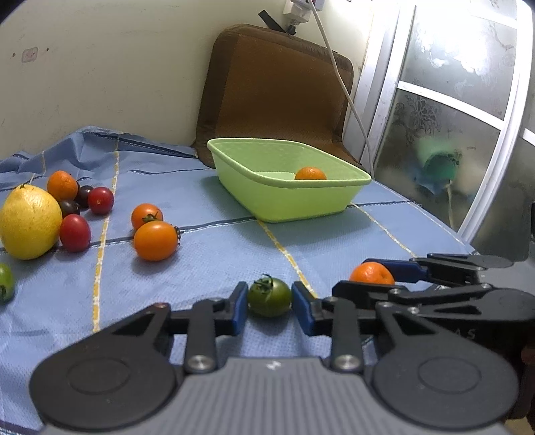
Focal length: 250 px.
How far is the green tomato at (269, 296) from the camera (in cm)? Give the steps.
Physical span ≈ 2.6 cm
Endpoints: (267, 318), (272, 276)
Apparent span = √((272 - 267)² + (318 - 276)²) = 42 px
Distance = focal length · physical span / apparent span = 250 · 2.6 / 42 = 15.5 cm
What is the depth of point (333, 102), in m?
0.547
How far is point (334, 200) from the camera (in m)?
0.278
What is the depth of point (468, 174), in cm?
42.5
